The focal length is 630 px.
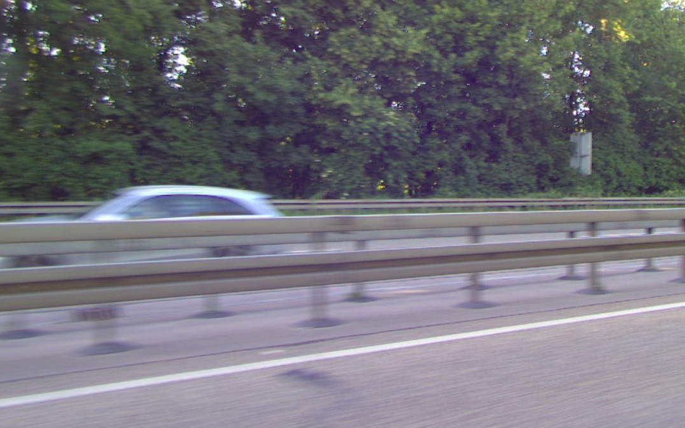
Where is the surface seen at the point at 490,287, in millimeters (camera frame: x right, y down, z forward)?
(2065, 976, 8650)

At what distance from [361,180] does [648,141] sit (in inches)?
763

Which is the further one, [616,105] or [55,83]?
[616,105]

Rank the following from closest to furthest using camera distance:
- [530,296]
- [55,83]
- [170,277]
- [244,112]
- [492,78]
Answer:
1. [170,277]
2. [530,296]
3. [55,83]
4. [244,112]
5. [492,78]

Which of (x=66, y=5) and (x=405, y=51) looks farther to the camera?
(x=405, y=51)

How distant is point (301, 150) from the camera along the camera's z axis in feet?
78.4

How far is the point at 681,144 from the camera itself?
3327 cm

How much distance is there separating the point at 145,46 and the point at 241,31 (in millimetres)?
6747

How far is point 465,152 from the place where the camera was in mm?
27397

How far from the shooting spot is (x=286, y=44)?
87.3 feet

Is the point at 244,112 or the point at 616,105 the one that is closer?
the point at 244,112

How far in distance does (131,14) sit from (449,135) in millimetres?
13361

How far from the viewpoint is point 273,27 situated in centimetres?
2567

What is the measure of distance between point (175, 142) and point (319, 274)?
16883mm

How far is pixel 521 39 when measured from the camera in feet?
84.7

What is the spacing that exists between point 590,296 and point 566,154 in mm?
23988

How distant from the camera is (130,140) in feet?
71.7

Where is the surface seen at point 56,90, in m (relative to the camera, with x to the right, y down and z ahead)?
(-8.86, -3.70, 20.22)

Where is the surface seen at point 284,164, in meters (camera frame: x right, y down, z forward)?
(-2.20, -1.88, 24.73)

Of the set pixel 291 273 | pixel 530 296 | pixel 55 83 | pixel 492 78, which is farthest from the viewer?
pixel 492 78

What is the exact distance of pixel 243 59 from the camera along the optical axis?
22.2 meters

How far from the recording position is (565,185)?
28388mm

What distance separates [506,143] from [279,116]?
1034cm
